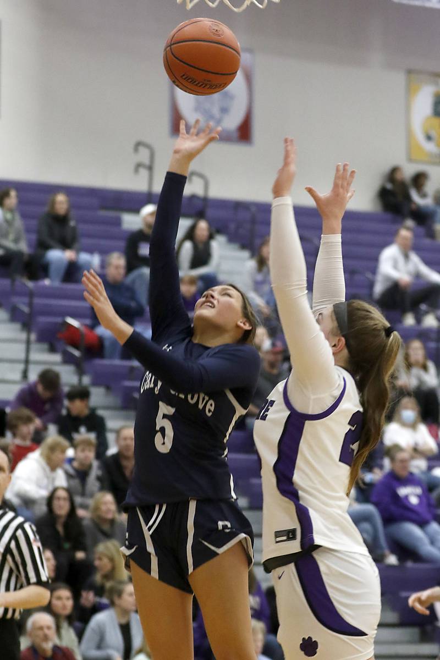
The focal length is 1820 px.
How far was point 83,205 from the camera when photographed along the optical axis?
24821mm

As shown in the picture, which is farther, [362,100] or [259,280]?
[362,100]

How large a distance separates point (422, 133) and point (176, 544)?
2616cm

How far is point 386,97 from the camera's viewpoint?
30824 mm

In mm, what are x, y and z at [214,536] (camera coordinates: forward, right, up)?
(5707, -16, -649)

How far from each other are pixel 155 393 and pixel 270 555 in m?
0.87

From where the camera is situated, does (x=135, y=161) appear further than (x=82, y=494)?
Yes

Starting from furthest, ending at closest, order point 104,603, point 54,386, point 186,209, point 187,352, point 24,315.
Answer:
point 186,209, point 24,315, point 54,386, point 104,603, point 187,352

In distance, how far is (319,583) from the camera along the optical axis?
5.09 m

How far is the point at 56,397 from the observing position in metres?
15.4

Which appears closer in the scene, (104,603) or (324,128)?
(104,603)

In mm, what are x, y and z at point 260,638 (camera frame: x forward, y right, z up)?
(12034, 271, -2046)

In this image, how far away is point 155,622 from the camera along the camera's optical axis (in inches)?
224

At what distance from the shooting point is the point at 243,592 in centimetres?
571

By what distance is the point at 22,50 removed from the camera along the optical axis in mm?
26315

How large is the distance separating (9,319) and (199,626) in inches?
293

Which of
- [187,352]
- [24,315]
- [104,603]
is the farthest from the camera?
[24,315]

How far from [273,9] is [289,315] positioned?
24757 mm

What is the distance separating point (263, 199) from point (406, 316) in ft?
24.1

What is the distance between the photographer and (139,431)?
5.91 meters

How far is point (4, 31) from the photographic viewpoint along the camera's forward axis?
85.4ft

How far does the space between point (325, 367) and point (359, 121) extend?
25613 millimetres

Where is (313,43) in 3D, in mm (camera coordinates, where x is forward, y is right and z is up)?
(29774, 1537, 4701)
